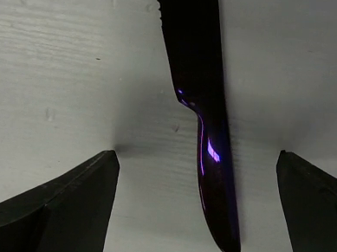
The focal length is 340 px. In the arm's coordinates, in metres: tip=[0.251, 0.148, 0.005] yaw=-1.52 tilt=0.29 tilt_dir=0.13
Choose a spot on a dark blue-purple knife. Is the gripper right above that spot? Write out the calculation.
Dark blue-purple knife: pixel (197, 70)
Spot straight below the gripper: (195, 158)
Offset right in the picture ≈ 0.001 m
Offset up in the picture ≈ 0.043 m
Picture right, in the arm's axes = (cos(yaw), sin(yaw)) = (cos(-1.52), sin(-1.52)) = (0.051, -0.999)
Picture up, in the arm's axes = (-sin(yaw), cos(yaw)) = (0.999, 0.051)
Move = offset right · picture right + offset up · picture up = 0.001 · (0.051, -0.999) + 0.043 · (0.999, 0.051) = (0.043, 0.001) m
New position = tip + move = (0.251, 0.148) + (0.043, 0.001) = (0.294, 0.149) m
Length of the move = √(0.043² + 0.001²) = 0.043 m
Lined up (within 0.02 m)? 0.043 ≥ 0.02, so no
